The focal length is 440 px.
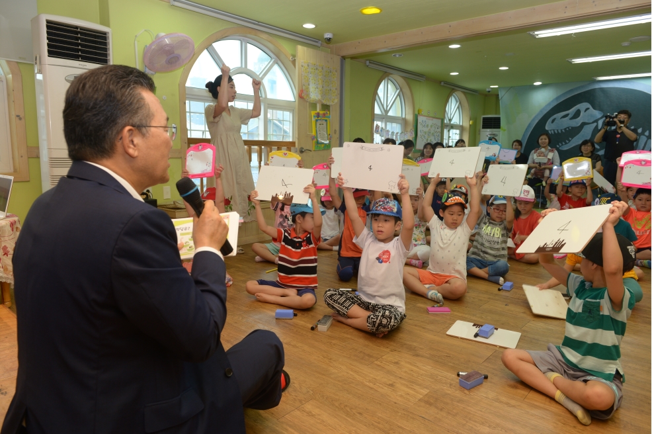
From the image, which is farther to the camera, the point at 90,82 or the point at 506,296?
the point at 506,296

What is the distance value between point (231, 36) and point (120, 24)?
1369mm

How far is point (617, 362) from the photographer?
1.84 meters

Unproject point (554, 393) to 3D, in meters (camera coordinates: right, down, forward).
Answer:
(1.01, 0.78, 1.94)

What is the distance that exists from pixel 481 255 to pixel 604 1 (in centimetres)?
254

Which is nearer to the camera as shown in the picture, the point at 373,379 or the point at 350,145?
the point at 373,379

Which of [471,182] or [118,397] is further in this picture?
[471,182]

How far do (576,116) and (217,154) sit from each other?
8606 mm

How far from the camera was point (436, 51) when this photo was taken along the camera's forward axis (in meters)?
6.61

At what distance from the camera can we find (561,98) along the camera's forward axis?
9789 mm

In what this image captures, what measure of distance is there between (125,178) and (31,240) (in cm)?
23

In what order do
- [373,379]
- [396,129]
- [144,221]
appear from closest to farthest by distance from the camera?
[144,221]
[373,379]
[396,129]

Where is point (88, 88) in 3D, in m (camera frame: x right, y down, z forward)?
(-0.51, -0.28, 0.94)

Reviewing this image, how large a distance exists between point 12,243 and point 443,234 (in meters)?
3.05

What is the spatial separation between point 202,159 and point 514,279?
289cm

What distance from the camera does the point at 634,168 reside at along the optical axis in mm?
4055

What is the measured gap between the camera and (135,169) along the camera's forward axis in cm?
102

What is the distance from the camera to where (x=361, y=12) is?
4.57 meters

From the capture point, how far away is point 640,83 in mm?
8875

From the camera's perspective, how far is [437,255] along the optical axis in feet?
11.5

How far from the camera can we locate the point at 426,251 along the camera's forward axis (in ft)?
14.1

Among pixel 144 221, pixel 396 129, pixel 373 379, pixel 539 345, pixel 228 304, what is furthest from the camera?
pixel 396 129

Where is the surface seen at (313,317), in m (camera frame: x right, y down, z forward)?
(-0.09, 0.67, 2.90)
